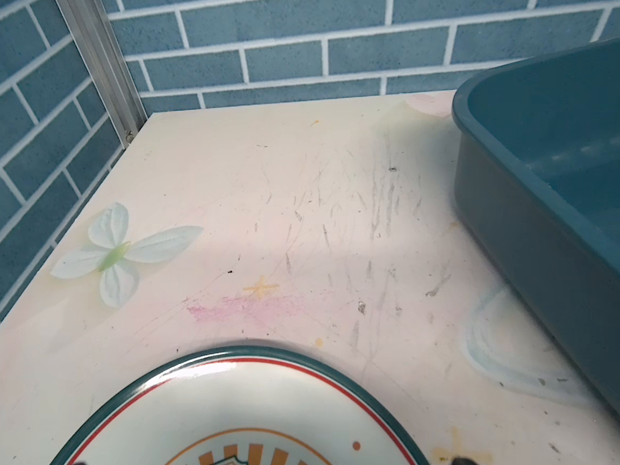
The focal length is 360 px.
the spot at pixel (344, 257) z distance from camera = 25.0 cm
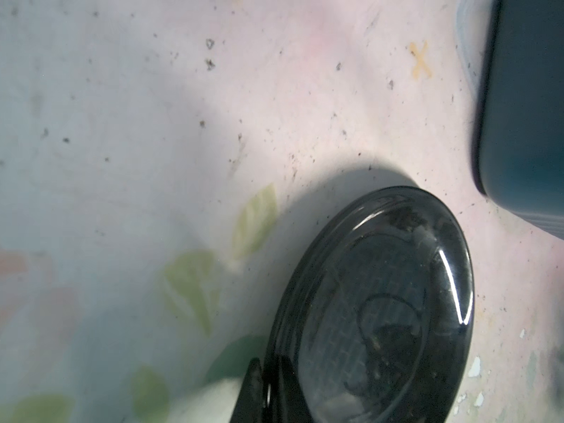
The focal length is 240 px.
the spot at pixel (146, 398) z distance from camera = 7.4 cm
